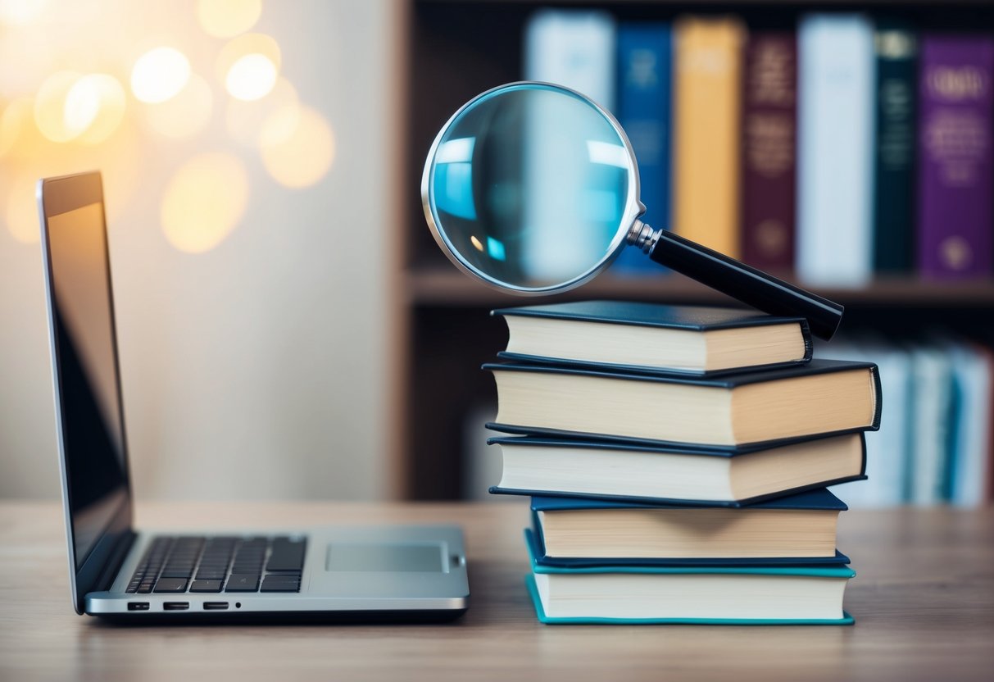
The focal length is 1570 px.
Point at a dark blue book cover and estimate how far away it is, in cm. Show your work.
Pixel: (587, 503)
Edge pixels: (525, 533), (847, 506)
Size in pixels = √((847 - 525)² + (533 - 506)²) = 323 px
Real size ≈ 18.4 cm
Distance = focal length × real size / size in pixels = 1570 × 18.4 / 323 = 89.4 cm
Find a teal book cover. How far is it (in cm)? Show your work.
Pixel: (678, 570)
Edge pixels: (528, 591), (854, 575)
Size in pixels = √((854 - 528)² + (591 - 575)²) = 326 px
Real size ≈ 18.6 cm
Distance = focal length × real size / size in pixels = 1570 × 18.6 / 326 = 89.6 cm
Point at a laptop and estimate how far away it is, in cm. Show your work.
Pixel: (197, 554)
Edge pixels: (38, 200), (451, 617)
Size in pixels = √((451 - 38)² + (617 - 200)²) = 587 px
Real size ≈ 34.9 cm
Distance = focal length × real size / size in pixels = 1570 × 34.9 / 587 = 93.3 cm
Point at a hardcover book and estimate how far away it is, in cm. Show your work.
Pixel: (689, 402)
Edge pixels: (498, 405), (880, 402)
Size in pixels = √((880 - 498)² + (405 - 402)²) = 382 px
Real size ≈ 21.9 cm
Distance = focal length × real size / size in pixels = 1570 × 21.9 / 382 = 90.0 cm
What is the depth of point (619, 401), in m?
0.89
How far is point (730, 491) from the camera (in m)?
0.87
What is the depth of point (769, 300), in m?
0.92
